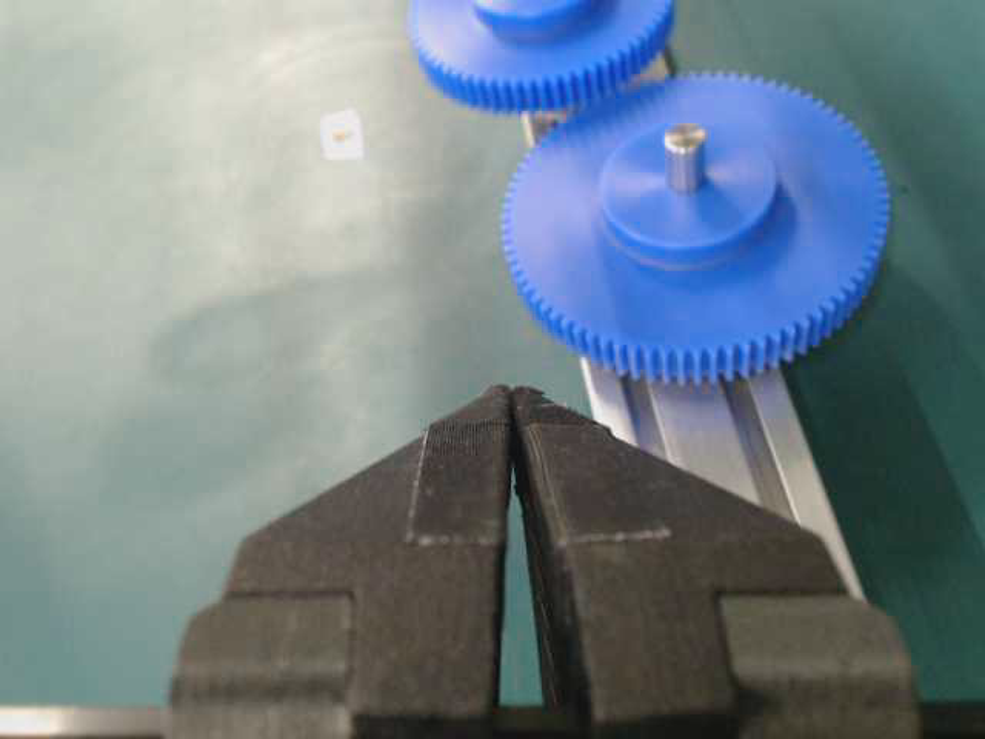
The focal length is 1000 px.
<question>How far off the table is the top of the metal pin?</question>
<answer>3 inches</answer>
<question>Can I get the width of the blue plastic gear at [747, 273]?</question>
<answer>5 inches</answer>
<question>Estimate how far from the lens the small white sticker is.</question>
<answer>17 inches</answer>
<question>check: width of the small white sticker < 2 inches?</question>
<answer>Yes</answer>
